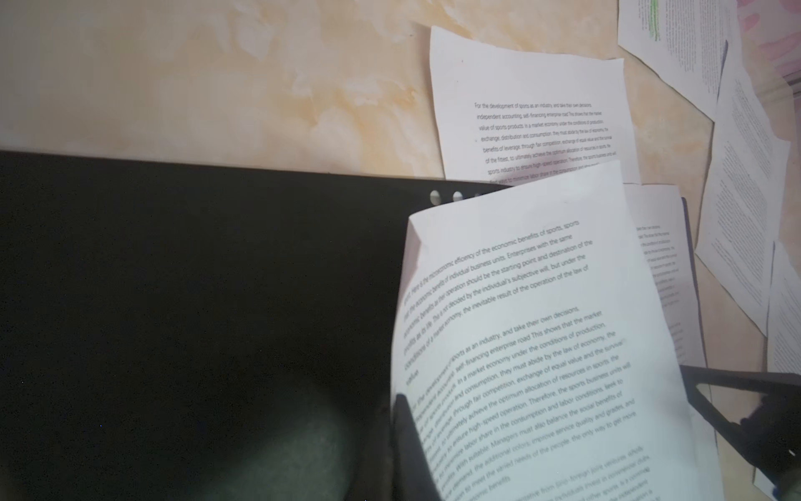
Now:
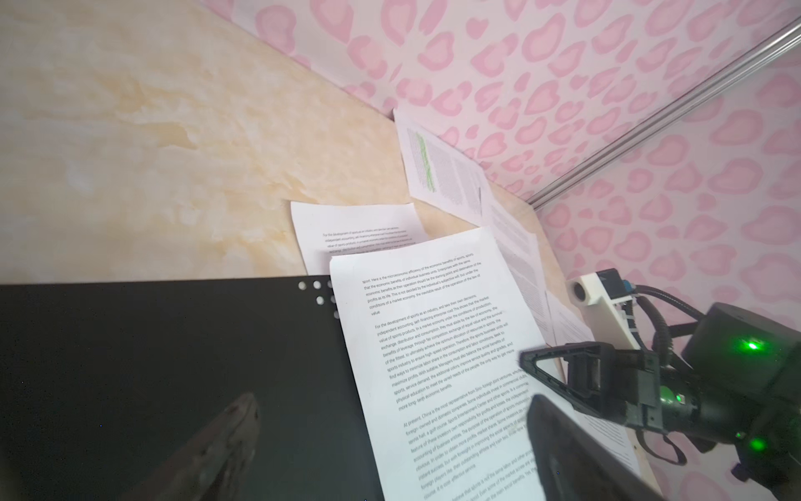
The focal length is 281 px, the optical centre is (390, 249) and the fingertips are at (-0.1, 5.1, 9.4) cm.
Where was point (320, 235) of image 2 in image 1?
[470, 104]
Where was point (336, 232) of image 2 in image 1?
[494, 102]
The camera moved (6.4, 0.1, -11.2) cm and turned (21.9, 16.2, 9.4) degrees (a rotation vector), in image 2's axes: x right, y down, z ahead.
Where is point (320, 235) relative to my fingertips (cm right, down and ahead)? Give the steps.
In image 1: (470, 104)
Lens distortion: small
With the camera's turn undone = (470, 104) rotated by (-21.9, -16.2, -9.4) degrees = (371, 221)
Parallax in x = 371 - 320 = 51 px
Pixels from centre = 371 - 390 = -19 px
Depth = (focal length × move right - pixels from centre × move ahead) / parallax = (281 × 6.4 - (-19) × (-11.2)) / 51 = (1798.4 - 212.8) / 51 = 1585.6 / 51 = 31.1 cm
Right of the camera = (x - centre x) × depth / focal length = (320 - 390) × 31.1 / 281 = -7.7 cm
Down from the camera = (y - centre y) × depth / focal length = (235 - 249) × 31.1 / 281 = -1.5 cm
Offset = (right, down, depth) - fingertips = (-7.7, -1.5, 31.1) - (-0.1, 5.1, 9.4) = (-7.6, -6.6, 21.7) cm
Between the fingers? no
